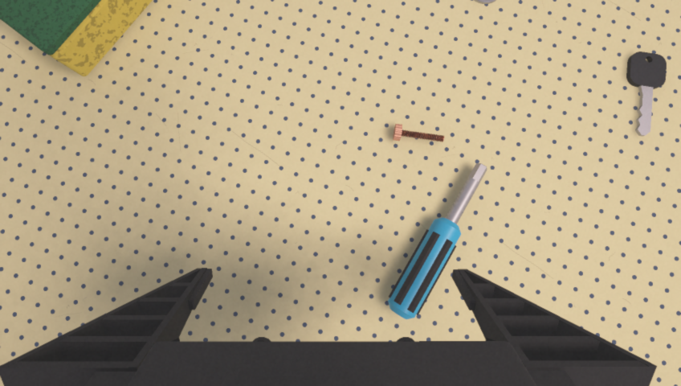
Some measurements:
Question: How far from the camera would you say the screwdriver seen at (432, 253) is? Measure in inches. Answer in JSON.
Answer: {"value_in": 7.7}

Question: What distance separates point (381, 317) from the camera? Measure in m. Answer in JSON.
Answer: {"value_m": 0.209}

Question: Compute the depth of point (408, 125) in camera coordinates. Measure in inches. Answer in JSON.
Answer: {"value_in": 8.7}

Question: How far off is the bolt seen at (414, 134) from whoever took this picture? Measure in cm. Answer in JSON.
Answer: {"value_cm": 21.5}

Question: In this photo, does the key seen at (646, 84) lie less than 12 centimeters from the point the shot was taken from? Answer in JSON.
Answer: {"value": false}

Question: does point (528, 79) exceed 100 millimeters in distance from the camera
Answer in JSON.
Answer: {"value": true}

